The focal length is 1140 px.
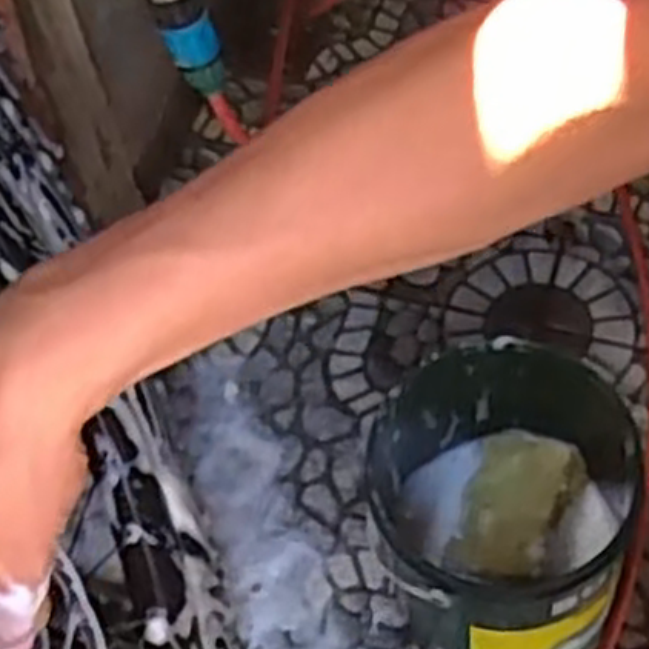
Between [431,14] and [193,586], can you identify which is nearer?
[193,586]

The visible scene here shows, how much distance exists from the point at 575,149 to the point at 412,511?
19.92 inches

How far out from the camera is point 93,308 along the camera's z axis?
0.371m

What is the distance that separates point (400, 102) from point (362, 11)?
91.7cm

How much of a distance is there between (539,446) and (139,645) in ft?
1.006

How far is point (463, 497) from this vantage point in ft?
2.737

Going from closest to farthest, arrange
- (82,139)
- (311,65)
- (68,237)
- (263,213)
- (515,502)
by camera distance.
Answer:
(263,213) < (68,237) < (515,502) < (82,139) < (311,65)

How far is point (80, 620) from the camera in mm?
544

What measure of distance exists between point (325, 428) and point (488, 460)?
17.3 centimetres

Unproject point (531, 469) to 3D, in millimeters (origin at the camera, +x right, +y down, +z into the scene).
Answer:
(148, 104, 813)

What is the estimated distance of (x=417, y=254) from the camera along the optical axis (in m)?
0.399

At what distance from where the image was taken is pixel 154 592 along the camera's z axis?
30.25 inches

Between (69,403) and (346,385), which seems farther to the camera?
(346,385)

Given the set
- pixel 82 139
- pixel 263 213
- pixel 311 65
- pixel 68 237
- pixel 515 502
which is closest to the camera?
pixel 263 213

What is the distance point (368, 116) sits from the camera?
37.5cm

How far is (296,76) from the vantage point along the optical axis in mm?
1187

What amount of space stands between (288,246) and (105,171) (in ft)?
1.959

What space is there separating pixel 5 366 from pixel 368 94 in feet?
0.486

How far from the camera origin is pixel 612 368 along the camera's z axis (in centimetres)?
94.5

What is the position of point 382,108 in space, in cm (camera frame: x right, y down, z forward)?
(1.9, -7.2, 37.5)

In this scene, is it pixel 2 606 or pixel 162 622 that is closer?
pixel 2 606

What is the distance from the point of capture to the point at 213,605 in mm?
794

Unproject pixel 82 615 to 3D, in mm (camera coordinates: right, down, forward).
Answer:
(-112, 135, 546)
